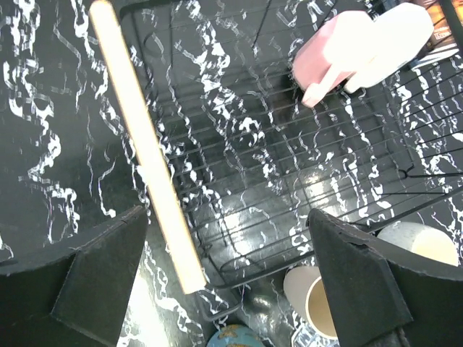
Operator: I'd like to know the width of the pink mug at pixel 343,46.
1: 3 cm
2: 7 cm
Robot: 2: 7 cm
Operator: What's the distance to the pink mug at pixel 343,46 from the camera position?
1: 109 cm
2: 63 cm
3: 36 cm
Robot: 3: 36 cm
